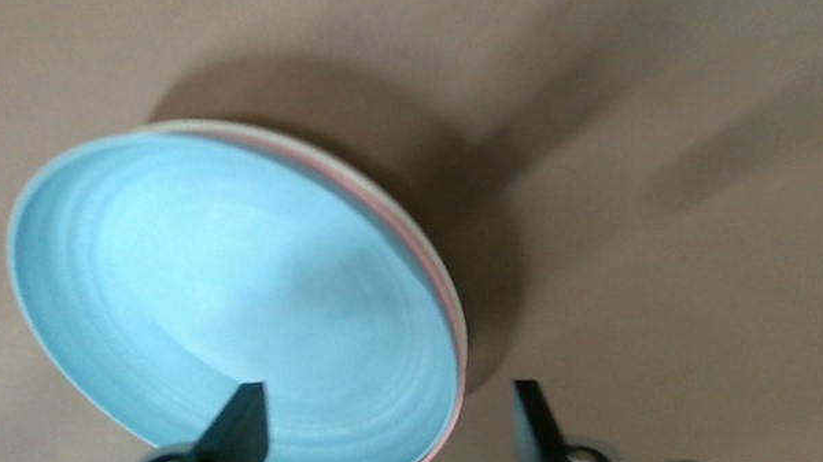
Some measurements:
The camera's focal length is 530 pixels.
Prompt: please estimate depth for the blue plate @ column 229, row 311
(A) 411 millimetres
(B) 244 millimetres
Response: (B)

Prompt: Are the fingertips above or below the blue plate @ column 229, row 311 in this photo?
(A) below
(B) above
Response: (A)

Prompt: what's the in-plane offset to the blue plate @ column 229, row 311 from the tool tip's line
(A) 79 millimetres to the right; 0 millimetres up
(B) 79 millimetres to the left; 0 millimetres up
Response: (B)

